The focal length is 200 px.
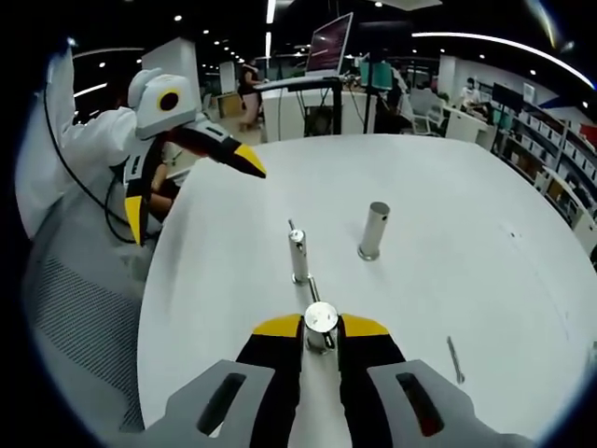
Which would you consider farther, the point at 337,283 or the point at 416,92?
the point at 416,92

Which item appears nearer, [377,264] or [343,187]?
[377,264]

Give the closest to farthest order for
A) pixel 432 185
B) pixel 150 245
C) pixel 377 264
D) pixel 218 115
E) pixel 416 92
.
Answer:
pixel 377 264 < pixel 150 245 < pixel 432 185 < pixel 416 92 < pixel 218 115

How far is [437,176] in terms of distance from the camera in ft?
1.175

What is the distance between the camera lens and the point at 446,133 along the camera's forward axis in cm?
239.6

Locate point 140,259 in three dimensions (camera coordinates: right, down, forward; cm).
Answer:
(-25.3, 4.4, 21.6)

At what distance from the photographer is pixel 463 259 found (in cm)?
20.2

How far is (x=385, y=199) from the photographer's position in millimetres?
295

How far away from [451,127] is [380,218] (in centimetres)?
343.1

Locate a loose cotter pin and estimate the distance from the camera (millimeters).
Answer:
[452, 359], 119 millimeters

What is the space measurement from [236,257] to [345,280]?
125 mm

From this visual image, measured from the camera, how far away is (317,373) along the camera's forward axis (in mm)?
130

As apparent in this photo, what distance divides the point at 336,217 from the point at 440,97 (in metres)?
4.122

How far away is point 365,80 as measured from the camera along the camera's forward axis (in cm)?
138.5

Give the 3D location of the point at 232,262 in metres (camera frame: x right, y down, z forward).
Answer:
(-0.088, 0.037, 0.214)

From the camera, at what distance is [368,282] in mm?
192

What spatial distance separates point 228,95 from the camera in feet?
12.670

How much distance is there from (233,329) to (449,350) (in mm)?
203
